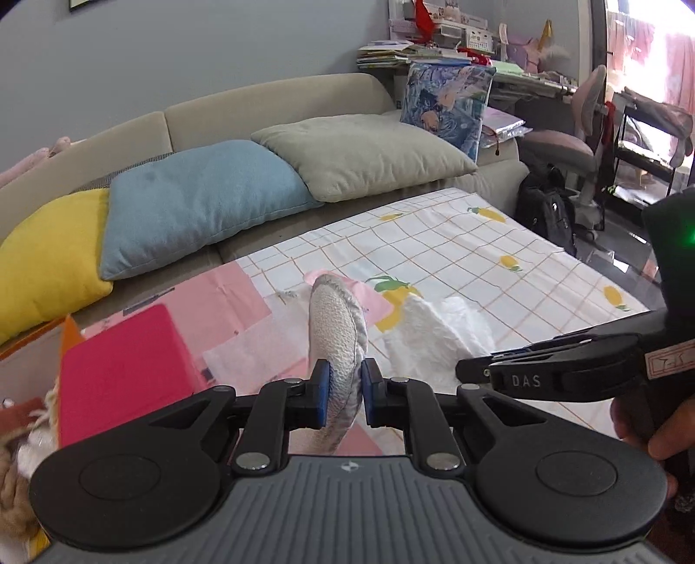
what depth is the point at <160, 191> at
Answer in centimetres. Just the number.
51.4

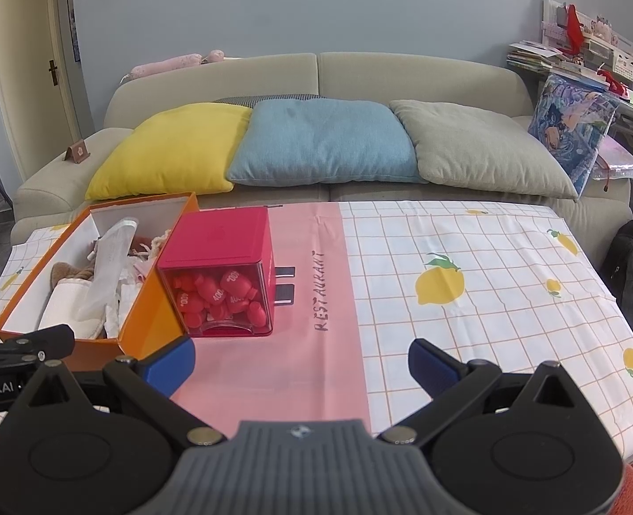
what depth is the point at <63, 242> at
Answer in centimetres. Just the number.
39.9

